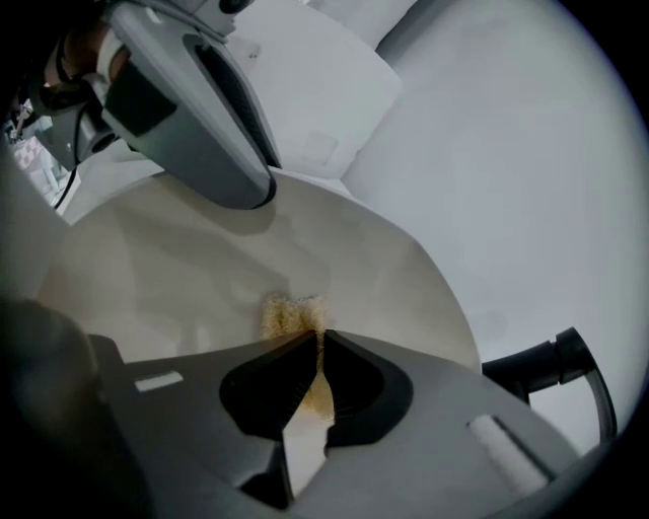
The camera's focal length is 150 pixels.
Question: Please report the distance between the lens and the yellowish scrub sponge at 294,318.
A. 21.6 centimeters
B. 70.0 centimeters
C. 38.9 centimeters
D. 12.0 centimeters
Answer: D

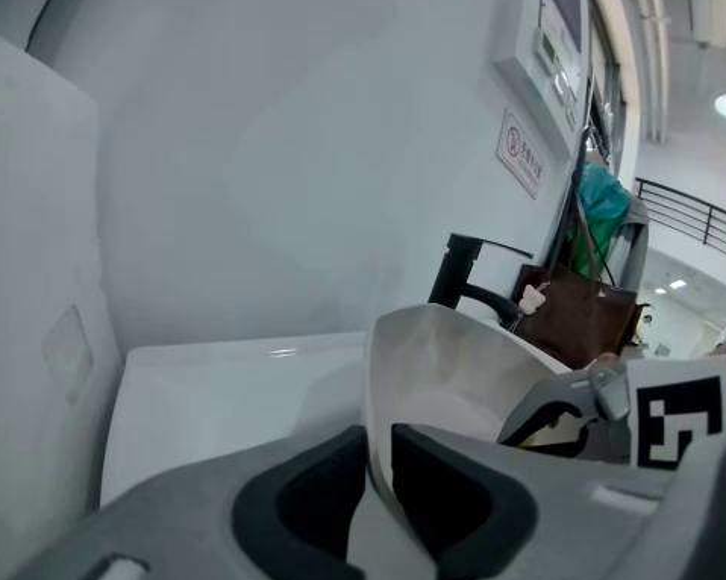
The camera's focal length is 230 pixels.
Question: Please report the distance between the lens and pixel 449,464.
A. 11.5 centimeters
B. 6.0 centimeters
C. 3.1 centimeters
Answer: B

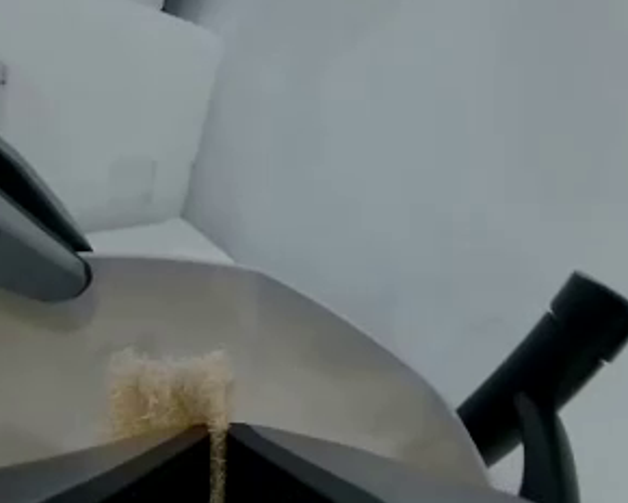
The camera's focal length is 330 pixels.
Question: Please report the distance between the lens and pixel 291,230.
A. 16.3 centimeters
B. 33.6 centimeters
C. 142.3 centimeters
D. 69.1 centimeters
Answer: B

